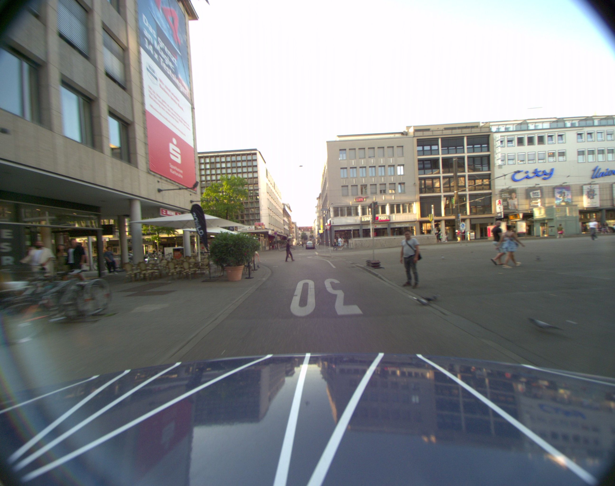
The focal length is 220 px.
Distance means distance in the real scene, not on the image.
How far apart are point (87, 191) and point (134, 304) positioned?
5.56 m

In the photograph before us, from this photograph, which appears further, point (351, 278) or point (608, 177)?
point (608, 177)

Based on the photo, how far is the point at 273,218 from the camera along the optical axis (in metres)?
48.2

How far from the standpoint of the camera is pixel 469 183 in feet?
123

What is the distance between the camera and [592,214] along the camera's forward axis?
4131 cm

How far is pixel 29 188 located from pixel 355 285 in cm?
1178

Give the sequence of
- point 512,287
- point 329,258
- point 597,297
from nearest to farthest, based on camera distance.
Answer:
point 597,297 → point 512,287 → point 329,258

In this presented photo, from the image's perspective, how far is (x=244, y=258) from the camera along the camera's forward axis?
8.02 meters

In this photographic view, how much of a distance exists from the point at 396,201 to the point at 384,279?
3361 cm

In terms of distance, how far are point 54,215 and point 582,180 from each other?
66623 mm

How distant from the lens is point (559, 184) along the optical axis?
1476 inches

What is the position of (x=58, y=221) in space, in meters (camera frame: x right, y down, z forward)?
(-14.18, -1.35, 12.21)

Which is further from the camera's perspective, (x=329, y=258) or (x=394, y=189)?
(x=394, y=189)

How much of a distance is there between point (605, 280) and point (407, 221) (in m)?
34.2

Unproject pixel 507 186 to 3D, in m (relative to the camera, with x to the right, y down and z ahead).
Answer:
(34.60, -10.22, 37.59)

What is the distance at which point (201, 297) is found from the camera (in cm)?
664

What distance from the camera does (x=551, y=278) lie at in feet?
21.4

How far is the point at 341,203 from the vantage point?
37780 mm

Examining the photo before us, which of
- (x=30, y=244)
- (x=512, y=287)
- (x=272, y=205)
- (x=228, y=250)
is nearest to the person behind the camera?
(x=512, y=287)

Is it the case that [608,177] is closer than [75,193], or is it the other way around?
[75,193]

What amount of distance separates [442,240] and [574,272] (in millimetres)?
30415

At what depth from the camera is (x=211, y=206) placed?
106 ft

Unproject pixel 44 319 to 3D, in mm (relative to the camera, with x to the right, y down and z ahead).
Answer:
(-4582, 1281, 3749)
